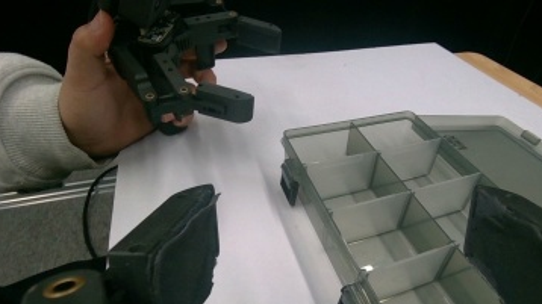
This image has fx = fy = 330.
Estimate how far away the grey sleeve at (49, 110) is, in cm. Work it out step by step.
True size ≈ 10.9 cm
Endpoints: (49, 67), (49, 185)
Size in the image = 185 - 67 = 118 px
Depth = focal length * true size / size in the image = 330 * 10.9 / 118 = 30.5 cm
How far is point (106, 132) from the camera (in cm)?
28.8
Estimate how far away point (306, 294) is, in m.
0.214
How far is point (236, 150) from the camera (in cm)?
32.3
